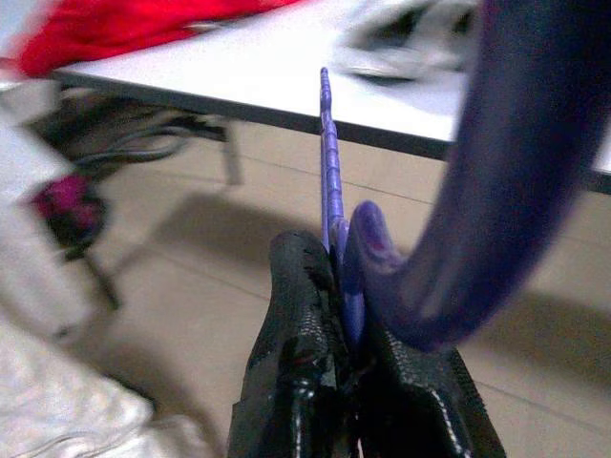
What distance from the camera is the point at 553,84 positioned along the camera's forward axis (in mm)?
61

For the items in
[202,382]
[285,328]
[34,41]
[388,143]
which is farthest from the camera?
[202,382]

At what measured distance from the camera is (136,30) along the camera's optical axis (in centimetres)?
39.4

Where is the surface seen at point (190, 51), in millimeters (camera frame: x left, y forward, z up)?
(119, 393, 178)

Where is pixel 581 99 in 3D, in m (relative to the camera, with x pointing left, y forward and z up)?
(-0.043, 0.061, 0.020)

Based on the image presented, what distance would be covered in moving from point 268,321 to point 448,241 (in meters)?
0.035

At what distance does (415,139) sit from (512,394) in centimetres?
75.6

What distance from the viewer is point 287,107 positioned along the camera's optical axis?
1.005 feet

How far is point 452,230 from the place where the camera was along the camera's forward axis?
2.70 inches

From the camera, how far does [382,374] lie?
0.062m

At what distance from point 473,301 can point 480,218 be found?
0.047 ft

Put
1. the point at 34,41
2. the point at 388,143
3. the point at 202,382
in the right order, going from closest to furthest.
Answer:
the point at 388,143 < the point at 34,41 < the point at 202,382

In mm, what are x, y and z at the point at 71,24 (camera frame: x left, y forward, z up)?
(225, 369, 192)

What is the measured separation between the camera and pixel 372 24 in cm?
32.3

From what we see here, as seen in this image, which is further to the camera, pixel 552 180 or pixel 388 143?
pixel 388 143

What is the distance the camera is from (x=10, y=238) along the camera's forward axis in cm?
53.0

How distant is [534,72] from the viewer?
0.062m

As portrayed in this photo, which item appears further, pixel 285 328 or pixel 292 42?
pixel 292 42

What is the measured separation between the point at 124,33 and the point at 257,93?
0.177 metres

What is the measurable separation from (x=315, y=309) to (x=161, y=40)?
42.6 cm

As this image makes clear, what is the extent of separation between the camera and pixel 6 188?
1.615ft

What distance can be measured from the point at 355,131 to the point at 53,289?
570 millimetres

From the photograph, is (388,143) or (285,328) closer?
(285,328)
